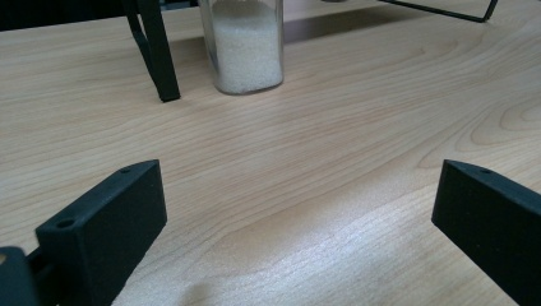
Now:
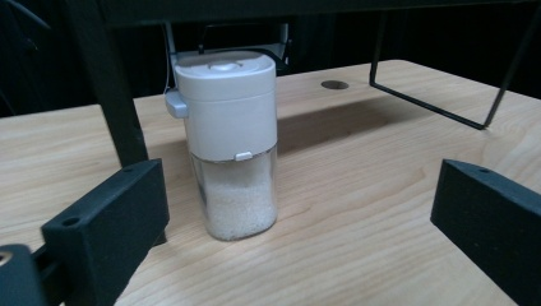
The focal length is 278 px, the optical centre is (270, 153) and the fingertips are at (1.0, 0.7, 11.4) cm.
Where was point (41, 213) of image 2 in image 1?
[56, 87]
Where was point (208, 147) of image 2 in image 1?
out of view
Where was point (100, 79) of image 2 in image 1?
out of view
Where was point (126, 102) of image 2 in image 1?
out of view
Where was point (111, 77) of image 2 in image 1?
out of view
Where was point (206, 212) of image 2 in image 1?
[216, 64]
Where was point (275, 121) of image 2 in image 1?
out of view
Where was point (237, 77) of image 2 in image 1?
out of view
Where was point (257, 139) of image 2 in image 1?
out of view
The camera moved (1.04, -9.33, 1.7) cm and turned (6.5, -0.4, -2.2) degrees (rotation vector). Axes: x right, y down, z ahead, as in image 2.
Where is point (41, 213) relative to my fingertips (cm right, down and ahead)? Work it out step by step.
In image 1: (56, 87)
Lens distortion: small
With the camera's turn undone = (56, 87) rotated by (-6.5, 0.4, 2.2) degrees = (66, 112)
Disparity in y = 112 − 213 = -101 px
Pixels from centre = 112 − 153 = -41 px
Depth = (focal length × move down − pixels from centre × move ahead) ÷ disparity = (278 × (-9.33) − (-41) × 1.7) ÷ (-101) = (-2593.74 − (-69.7)) ÷ (-101) = -2524.04 ÷ (-101) = 25.0 cm
Right of the camera ≈ -20.9 cm
Down from the camera ≈ 5.5 cm
Offset = (right, down, depth) − fingertips = (-20.9, 5.5, 25.0) − (1.0, 0.7, 11.4) = (-21.9, 4.8, 13.6) cm
Between the fingers? no
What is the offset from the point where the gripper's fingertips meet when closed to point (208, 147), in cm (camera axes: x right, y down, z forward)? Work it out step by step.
In image 1: out of view, so can't triangulate
Depth by eye ≈ 18.2 cm
Right of the camera = (x − centre x) × depth ÷ focal length = (208 − 270) × 18.2 ÷ 278 = -4.1 cm
Down from the camera = (y − centre y) × depth ÷ focal length = (147 − 153) × 18.2 ÷ 278 = -0.4 cm
Offset = (right, down, depth) − fingertips = (-4.1, -0.4, 18.2) − (1.0, 0.7, 11.4) = (-5.1, -1.1, 6.8) cm
Between the fingers? no
